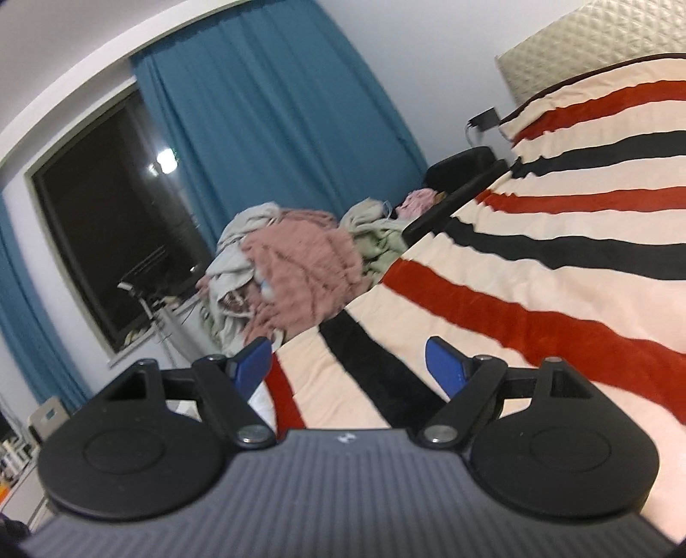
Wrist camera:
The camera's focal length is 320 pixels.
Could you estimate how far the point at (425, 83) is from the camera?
Approx. 62 in
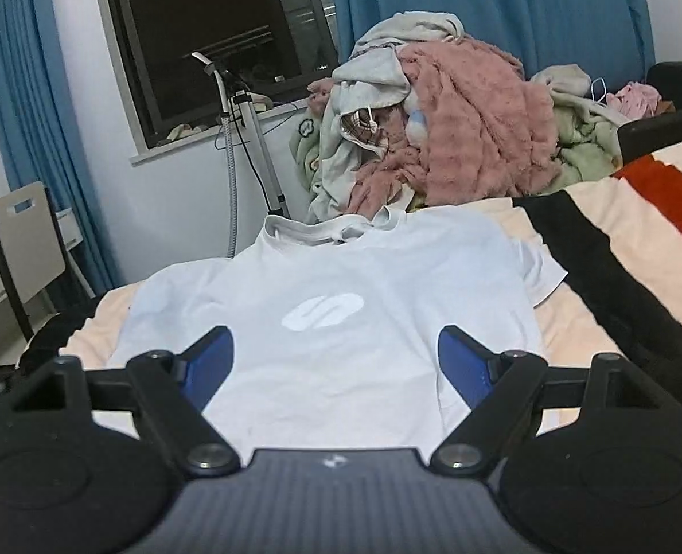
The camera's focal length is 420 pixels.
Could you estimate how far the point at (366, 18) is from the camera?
Approx. 56 in
